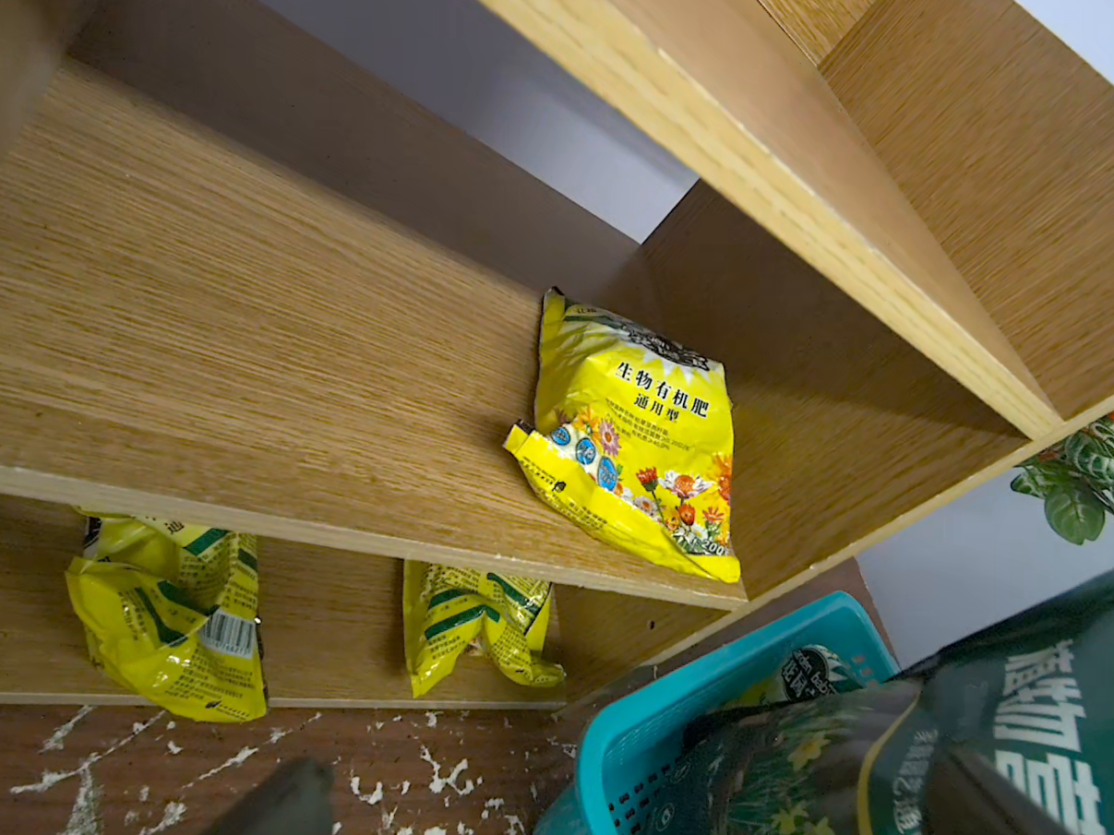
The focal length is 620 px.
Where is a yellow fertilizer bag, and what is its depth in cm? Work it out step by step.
Location: (625, 453)
Edges: (600, 539), (679, 346)
Size in the image = √((679 - 600)² + (539 - 346)²) = 209 px
Actual size ≈ 9.4 cm
Depth = focal length · actual size / size in the image = 620 · 9.4 / 209 = 27.9 cm
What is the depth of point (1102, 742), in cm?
21.2
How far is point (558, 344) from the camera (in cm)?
28.6
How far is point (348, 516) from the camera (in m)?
0.192
